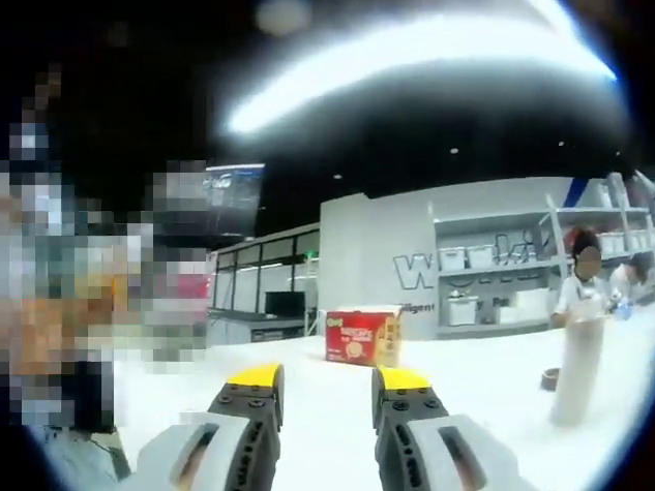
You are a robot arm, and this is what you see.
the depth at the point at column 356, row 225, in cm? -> 304 centimetres.
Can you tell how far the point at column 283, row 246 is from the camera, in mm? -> 4403 millimetres.
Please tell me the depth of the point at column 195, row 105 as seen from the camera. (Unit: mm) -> 1544 millimetres.
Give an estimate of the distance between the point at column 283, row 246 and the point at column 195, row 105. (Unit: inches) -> 127 inches.
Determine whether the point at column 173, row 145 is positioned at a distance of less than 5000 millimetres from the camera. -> Yes.
